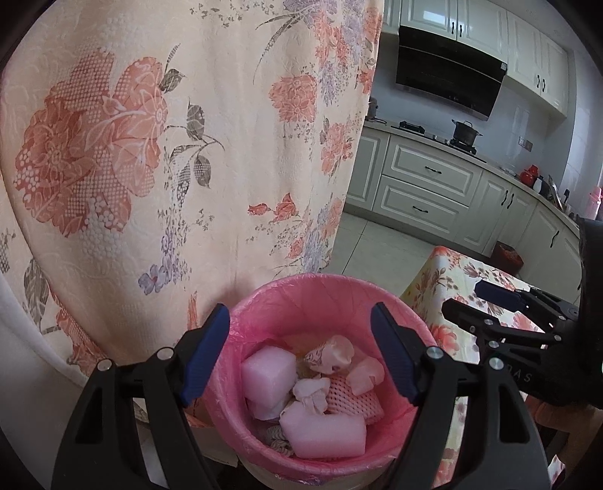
[INFO] the pink bag liner @ <264, 302> z distance from camera: 27.0 centimeters
[INFO] the large floral cloth @ <170, 150> depth: 13.0 centimeters
[INFO] camera range to the pot @ <466, 131>: 129.6 centimeters
[INFO] Euclidean distance the large floral cloth @ <170, 150> to the pot @ <466, 131>: 199.0 centimeters
[INFO] the spot at <361, 158> camera range: 161.0 centimeters
[INFO] the spot at <361, 158> ↔ the pink bag liner @ <264, 302> distance: 161.1 centimeters
